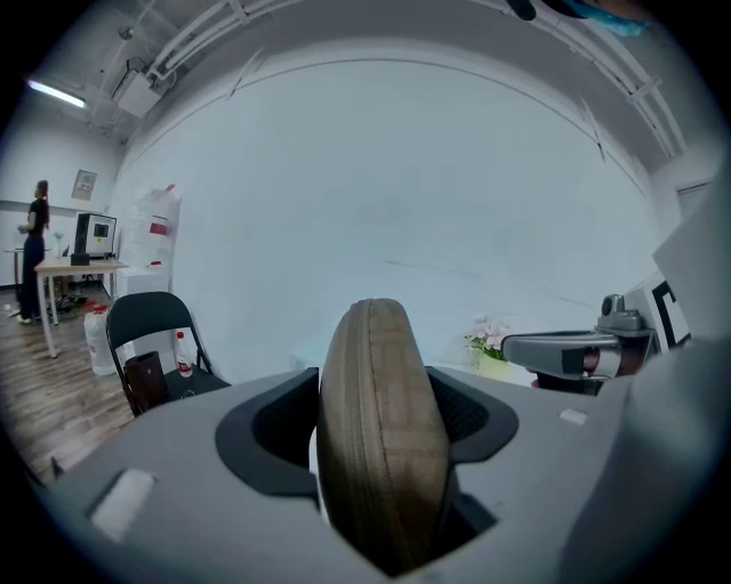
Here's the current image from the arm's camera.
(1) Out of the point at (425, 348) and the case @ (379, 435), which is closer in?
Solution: the case @ (379, 435)
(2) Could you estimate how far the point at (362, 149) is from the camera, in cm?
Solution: 52.4 cm
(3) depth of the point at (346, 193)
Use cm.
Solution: 54.4 cm
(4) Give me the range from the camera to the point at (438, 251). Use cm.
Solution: 53.0 cm
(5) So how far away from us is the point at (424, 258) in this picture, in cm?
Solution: 53.6 cm
